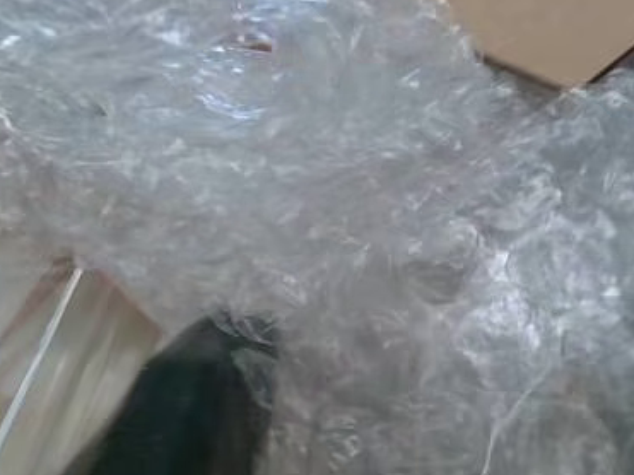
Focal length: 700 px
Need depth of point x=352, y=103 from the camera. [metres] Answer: The depth is 0.112m.
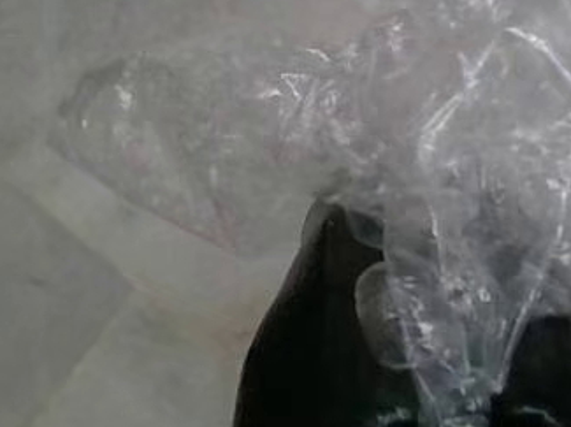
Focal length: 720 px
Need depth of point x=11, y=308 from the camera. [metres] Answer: The depth is 0.714m.
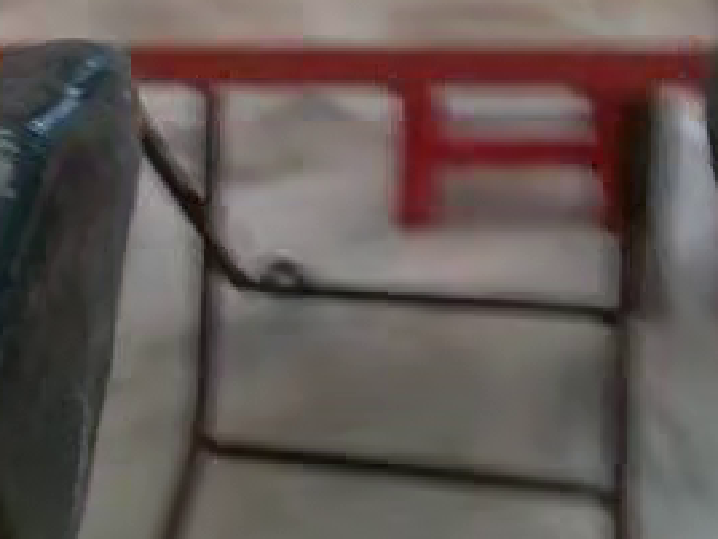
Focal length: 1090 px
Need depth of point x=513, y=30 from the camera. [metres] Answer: The depth is 0.377m.
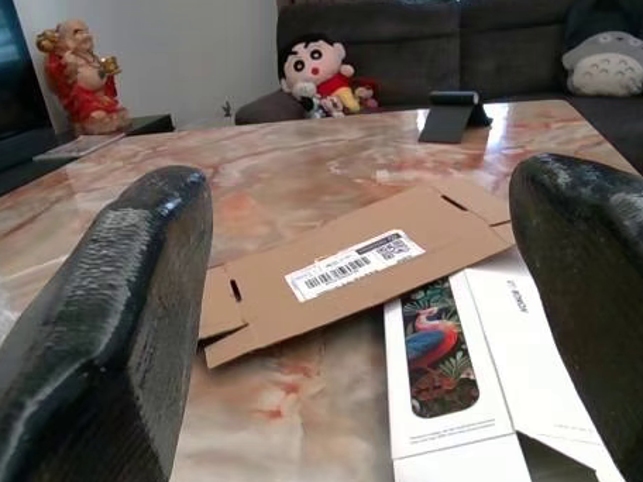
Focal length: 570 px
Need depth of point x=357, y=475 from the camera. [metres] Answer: The depth is 0.278m.
